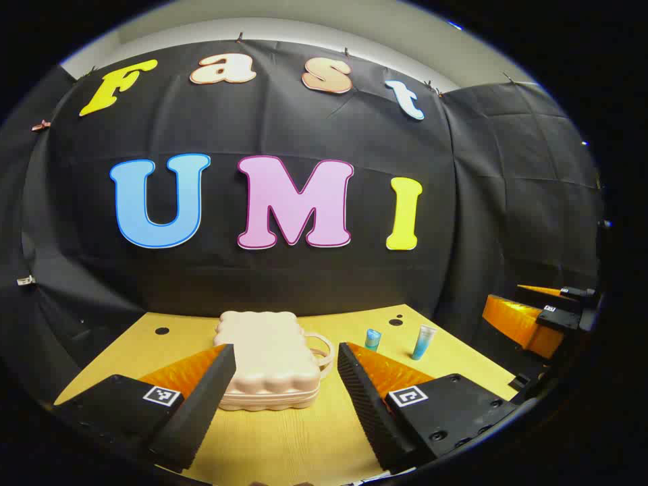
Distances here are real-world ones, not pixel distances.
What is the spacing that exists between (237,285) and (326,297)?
0.325 m

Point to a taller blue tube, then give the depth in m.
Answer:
(423,341), 0.495 m

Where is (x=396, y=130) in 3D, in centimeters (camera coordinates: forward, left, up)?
(72.9, -30.6, 50.2)

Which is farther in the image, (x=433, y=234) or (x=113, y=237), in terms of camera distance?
(x=433, y=234)

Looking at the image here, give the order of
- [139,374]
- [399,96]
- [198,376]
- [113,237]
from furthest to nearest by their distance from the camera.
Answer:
[399,96], [113,237], [139,374], [198,376]

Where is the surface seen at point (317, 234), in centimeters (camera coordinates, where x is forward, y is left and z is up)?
(68.1, 2.0, 3.0)

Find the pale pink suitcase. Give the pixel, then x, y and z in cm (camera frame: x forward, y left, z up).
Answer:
(268, 361), at (33.4, 9.3, -24.4)

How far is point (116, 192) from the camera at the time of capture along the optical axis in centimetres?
42.5

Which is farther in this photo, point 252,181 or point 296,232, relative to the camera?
point 296,232

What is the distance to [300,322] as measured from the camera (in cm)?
76.3

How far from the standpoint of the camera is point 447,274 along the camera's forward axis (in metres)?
0.948

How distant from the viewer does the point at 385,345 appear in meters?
0.618

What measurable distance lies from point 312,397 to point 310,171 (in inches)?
25.88

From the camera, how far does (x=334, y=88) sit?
0.616 meters

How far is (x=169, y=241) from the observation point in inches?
20.72

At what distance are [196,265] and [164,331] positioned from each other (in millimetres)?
312

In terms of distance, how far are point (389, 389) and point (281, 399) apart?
1.119 feet

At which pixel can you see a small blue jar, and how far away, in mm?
(372, 339), 450 mm

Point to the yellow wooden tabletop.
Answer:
(275, 445)

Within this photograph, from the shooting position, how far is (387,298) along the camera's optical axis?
2.923 ft

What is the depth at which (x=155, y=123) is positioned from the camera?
1.409 feet
